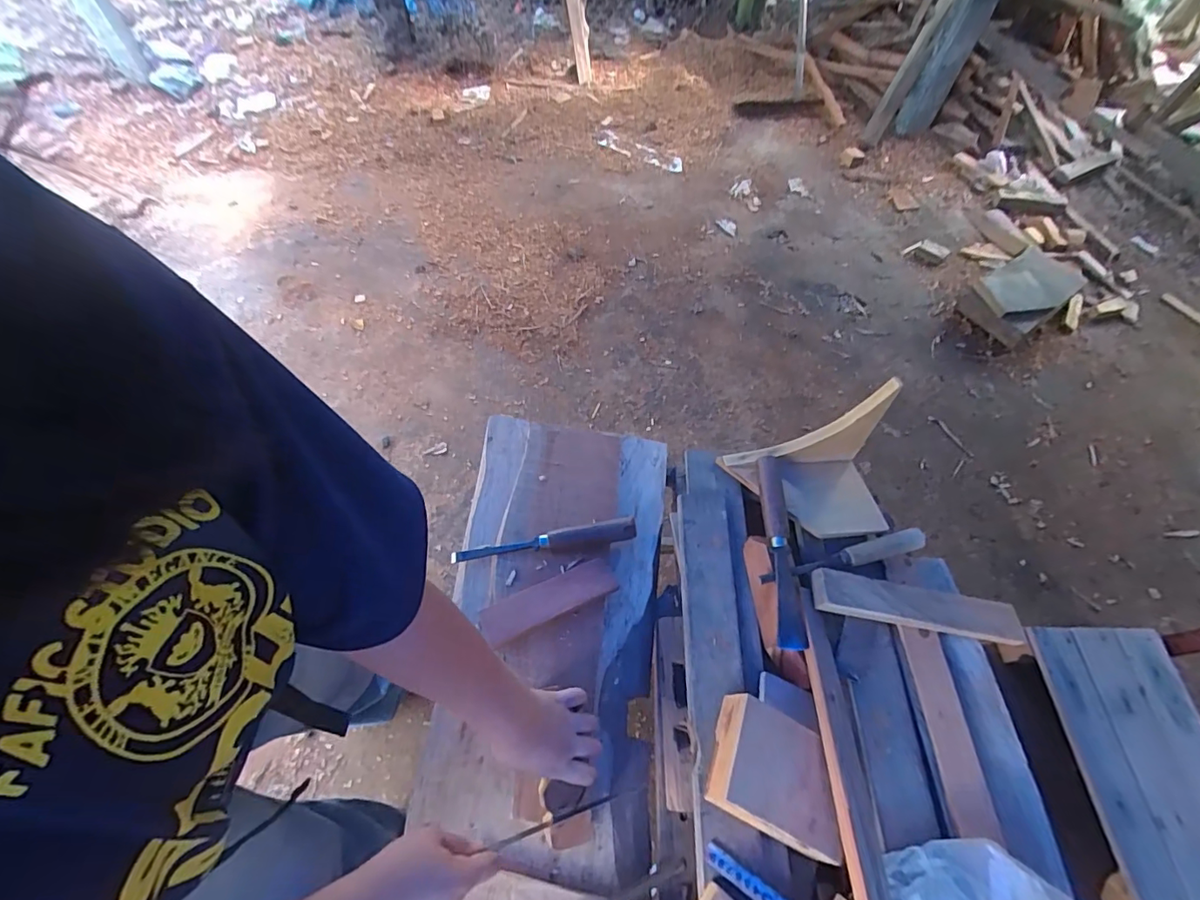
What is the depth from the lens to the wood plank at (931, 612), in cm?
65.5
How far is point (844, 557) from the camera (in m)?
0.672
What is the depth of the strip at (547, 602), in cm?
67.3
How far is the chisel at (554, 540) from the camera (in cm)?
71.7
